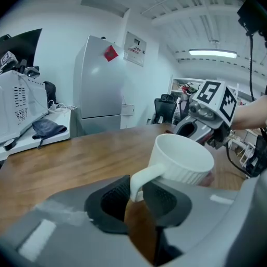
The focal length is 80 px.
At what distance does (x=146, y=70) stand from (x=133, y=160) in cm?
179.8

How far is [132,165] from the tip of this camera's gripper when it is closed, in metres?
0.083

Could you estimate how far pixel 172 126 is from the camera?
0.616 m

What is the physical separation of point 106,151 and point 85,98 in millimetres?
707

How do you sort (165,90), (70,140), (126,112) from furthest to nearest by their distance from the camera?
(165,90)
(126,112)
(70,140)

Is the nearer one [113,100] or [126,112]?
[113,100]

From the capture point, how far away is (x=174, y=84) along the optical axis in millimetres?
2093

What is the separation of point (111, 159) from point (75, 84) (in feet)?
3.462

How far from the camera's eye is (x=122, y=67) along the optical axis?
0.767 meters

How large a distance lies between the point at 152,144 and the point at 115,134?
0.534 feet

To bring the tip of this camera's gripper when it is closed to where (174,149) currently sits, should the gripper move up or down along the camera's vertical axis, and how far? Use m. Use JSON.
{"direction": "up", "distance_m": 0.029}

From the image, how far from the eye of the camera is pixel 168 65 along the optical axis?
170.3 cm

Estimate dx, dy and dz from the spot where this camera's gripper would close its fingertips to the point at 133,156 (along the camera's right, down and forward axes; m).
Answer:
(-0.008, 0.011, 0.111)

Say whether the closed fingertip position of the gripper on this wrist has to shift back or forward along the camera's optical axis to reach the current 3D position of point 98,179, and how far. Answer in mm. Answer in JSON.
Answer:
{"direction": "forward", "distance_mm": 31}

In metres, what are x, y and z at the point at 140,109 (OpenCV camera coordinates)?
(0.154, -0.522, 1.687)

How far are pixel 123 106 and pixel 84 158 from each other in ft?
4.290

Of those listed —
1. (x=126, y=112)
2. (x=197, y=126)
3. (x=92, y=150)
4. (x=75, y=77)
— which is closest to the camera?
(x=197, y=126)

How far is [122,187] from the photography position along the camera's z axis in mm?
79

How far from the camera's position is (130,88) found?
4.334ft

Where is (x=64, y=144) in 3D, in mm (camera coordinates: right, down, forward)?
(-237, 36, 219)

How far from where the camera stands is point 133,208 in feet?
0.322

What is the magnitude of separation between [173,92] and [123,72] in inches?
78.30

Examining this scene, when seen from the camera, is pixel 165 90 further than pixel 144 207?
Yes

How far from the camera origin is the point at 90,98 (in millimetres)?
696

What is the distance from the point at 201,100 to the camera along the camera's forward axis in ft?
0.432

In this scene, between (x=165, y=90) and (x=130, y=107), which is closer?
(x=130, y=107)

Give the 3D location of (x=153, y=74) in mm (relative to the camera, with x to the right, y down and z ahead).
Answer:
(436, -1331, 1506)
